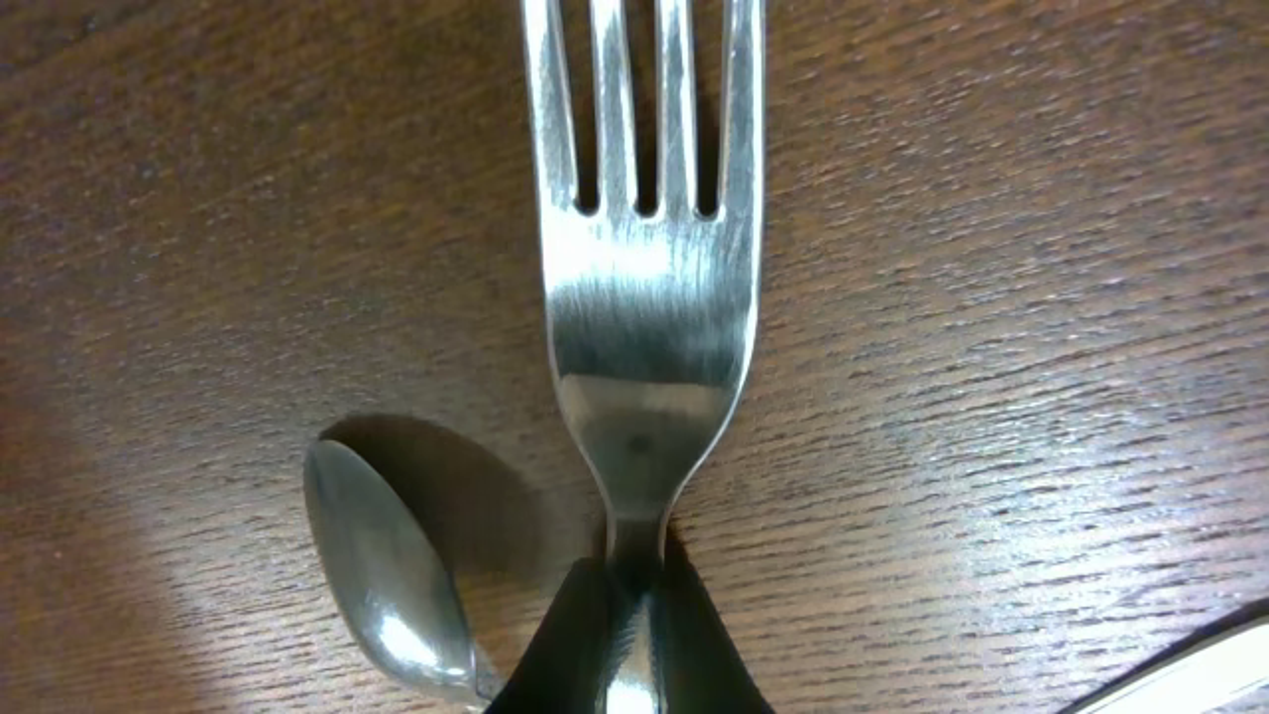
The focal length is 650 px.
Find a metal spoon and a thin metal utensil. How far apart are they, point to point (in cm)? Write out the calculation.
Metal spoon: pixel (389, 578), depth ≈ 9.6 cm
Thin metal utensil: pixel (649, 276), depth ≈ 7.7 cm
Gap across the image ≈ 5.7 cm
Depth gap = 9.6 − 7.7 = 1.9 cm
Total distance = √(gap across the image² + depth gap²) = √(5.7² + 1.9²) = 6.0 cm
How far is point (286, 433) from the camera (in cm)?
9.5
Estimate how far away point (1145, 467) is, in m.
0.081
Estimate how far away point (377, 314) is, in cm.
8.6
